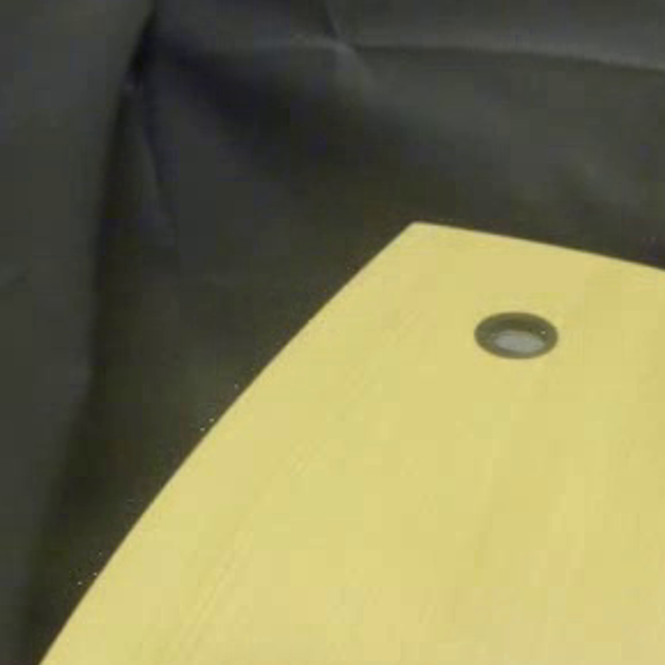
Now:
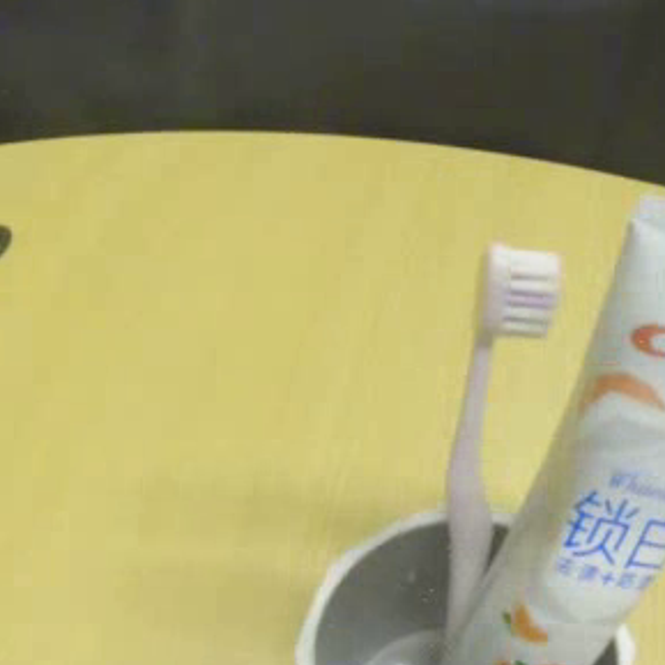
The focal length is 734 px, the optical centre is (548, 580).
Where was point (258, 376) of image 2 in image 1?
out of view
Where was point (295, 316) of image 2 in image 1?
out of view
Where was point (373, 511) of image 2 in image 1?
out of view
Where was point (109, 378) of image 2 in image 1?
out of view
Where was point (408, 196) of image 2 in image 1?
out of view
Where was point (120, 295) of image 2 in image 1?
out of view
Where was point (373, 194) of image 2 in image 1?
out of view
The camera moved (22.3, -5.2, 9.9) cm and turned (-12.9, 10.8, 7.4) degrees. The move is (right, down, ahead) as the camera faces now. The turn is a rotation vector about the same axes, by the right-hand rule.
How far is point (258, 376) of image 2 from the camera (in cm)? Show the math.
In image 1: out of view, so can't triangulate
Estimated depth ≈ 32.4 cm
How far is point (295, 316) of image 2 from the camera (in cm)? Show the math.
In image 1: out of view, so can't triangulate
Estimated depth ≈ 34.5 cm
